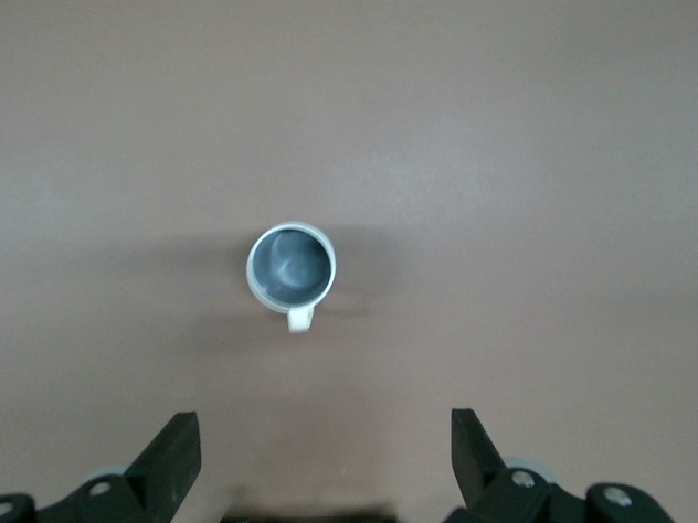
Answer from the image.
Q: I want to know how far the cup at pixel (292, 264) is from the camera. Reply in plain English.
A: Along the camera's viewing axis, the cup at pixel (292, 264) is 49.0 cm out.
Q: Report the depth value at the surface at (514, 151). Reply in plain English.
A: Measured from the camera, the surface at (514, 151) is 49.0 cm away.
Q: how far is the surface at (552, 310) from the surface at (514, 151) in real life
Reply in plain English.
A: Between the surface at (514, 151) and the surface at (552, 310), the distance is 19.5 cm.
Q: Any idea how far the surface at (344, 106) is from the cup at pixel (292, 264)? Reply in plain English.
A: Straight-line distance, the surface at (344, 106) to the cup at pixel (292, 264): 18.9 cm.
Q: The surface at (567, 39) is how far from the camera? Reply in plain English.
A: The z-distance from the camera to the surface at (567, 39) is 47.6 cm.
Q: What depth does the camera see the surface at (617, 33) at? Reply in plain English.
A: The surface at (617, 33) sits 47.5 cm from the camera.
Q: Depth to the surface at (552, 310), please. Reply in plain English.
A: The surface at (552, 310) has a depth from the camera of 51.0 cm.
Q: How much distance separates the camera from the surface at (473, 433)? Reply in plain English.
A: By my estimate, the surface at (473, 433) is 12.7 cm from the camera.
